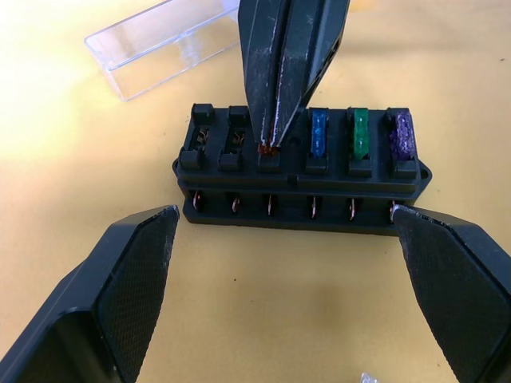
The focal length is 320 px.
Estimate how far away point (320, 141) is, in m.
0.123
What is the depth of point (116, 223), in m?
0.078
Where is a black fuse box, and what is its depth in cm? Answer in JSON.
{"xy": [290, 187], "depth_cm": 12.7}
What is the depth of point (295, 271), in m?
0.133
